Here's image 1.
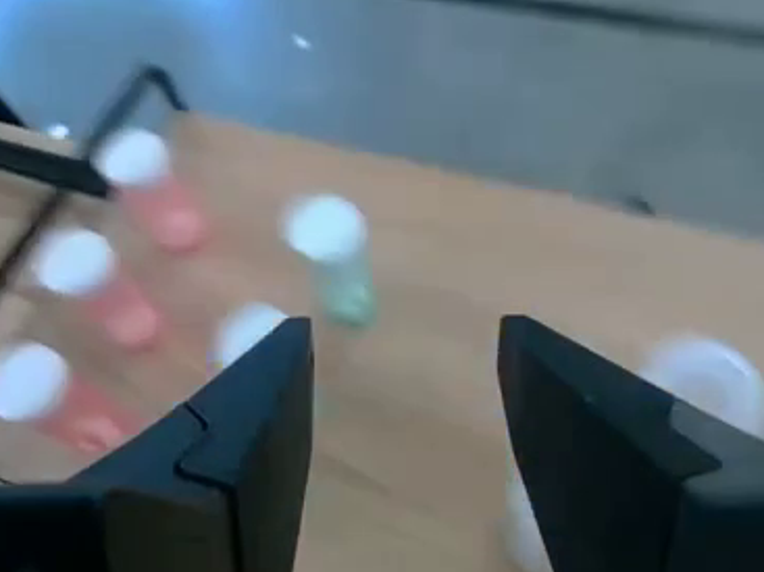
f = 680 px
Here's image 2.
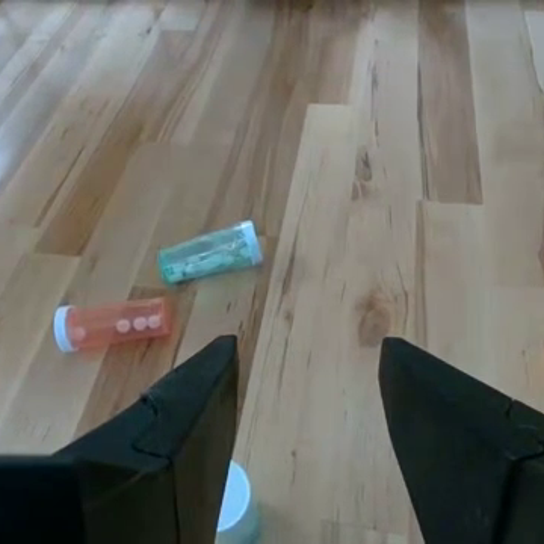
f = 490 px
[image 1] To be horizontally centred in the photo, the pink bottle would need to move right.
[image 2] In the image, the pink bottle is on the left.
